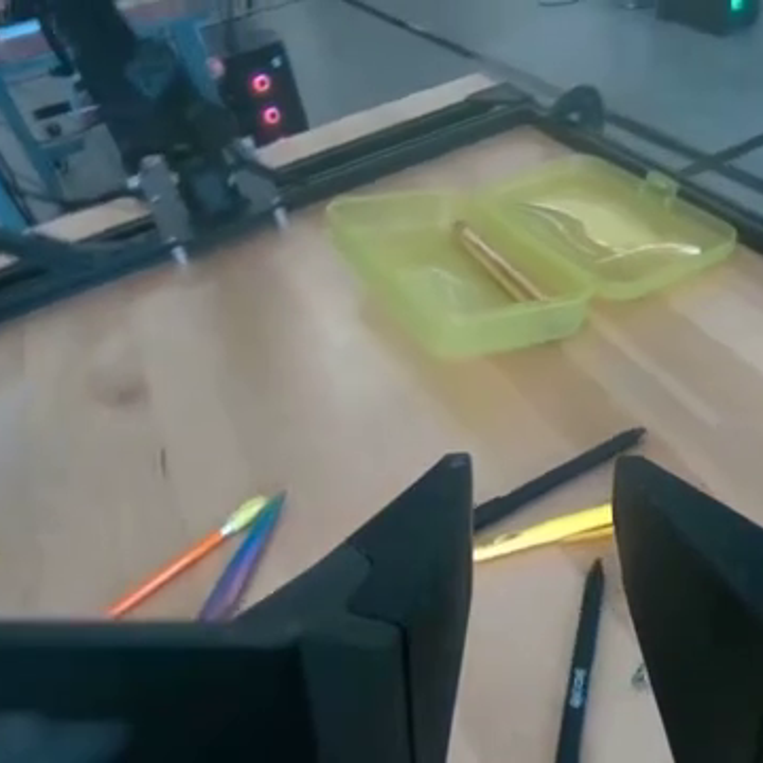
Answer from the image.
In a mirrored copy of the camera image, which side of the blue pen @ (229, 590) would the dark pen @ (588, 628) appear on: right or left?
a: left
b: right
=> a
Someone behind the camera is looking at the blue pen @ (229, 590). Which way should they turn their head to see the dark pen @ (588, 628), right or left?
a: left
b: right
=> b
